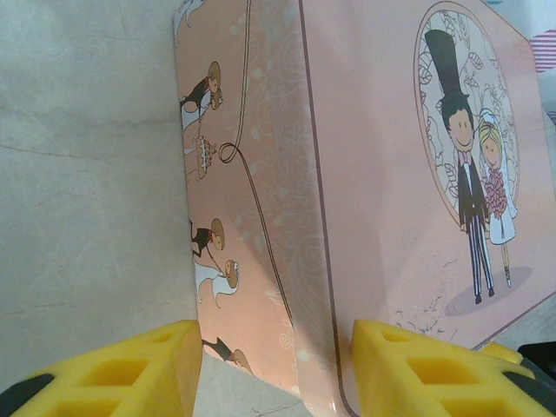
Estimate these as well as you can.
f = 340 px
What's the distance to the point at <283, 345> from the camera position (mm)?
Close to 107 millimetres.

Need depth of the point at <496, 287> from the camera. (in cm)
Looks like 16.1 centimetres.

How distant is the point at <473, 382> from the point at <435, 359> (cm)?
The distance is about 0.9 centimetres.

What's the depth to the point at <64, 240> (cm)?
The camera is 12.8 centimetres from the point at <64, 240>.

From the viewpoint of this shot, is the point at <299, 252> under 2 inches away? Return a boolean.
false

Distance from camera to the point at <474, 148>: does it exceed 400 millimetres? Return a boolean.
false

